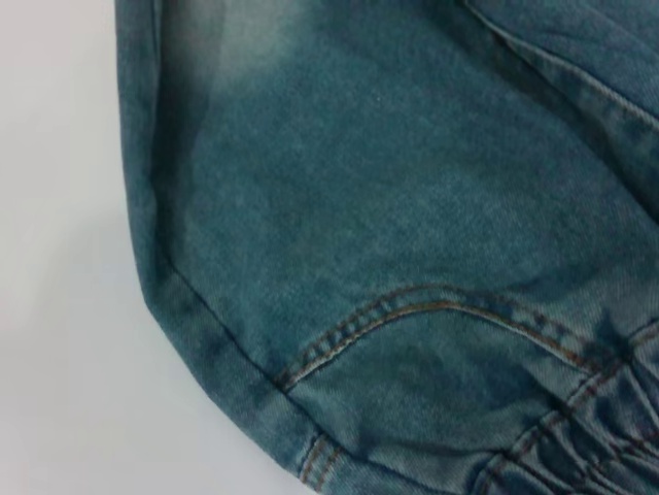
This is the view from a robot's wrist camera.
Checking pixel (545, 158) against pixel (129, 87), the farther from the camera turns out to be pixel (129, 87).
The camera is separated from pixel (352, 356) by 27.7 cm.
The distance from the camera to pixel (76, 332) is 30.0 cm.
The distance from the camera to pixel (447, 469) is 26.1 cm.
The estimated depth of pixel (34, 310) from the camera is 29.9 cm.
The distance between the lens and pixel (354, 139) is 29.4 cm.
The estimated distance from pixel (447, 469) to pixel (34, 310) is 20.3 cm.
